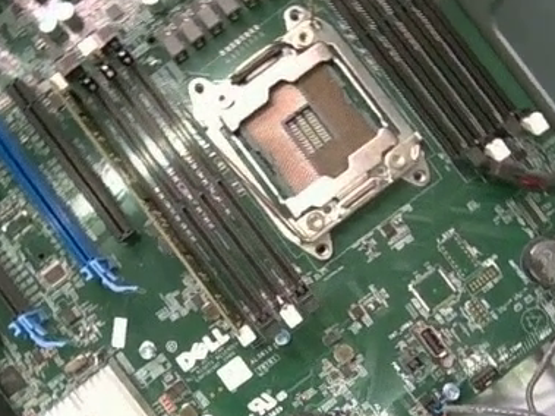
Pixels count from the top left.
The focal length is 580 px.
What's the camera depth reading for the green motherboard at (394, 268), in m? 0.265
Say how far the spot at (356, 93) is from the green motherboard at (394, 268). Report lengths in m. 0.083
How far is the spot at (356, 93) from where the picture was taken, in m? 0.271
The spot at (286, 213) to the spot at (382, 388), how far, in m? 0.092
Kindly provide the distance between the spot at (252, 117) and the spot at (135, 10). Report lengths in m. 0.076
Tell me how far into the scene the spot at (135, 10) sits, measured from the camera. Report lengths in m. 0.279
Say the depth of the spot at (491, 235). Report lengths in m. 0.265
